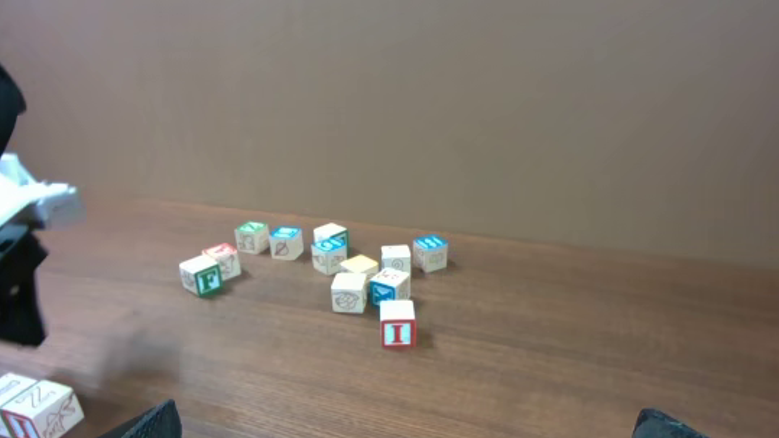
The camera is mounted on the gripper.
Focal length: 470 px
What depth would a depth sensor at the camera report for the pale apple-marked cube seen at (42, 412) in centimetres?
30.5 centimetres
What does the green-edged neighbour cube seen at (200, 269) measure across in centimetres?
4.0 centimetres
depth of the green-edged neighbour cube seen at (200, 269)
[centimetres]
48.8 centimetres
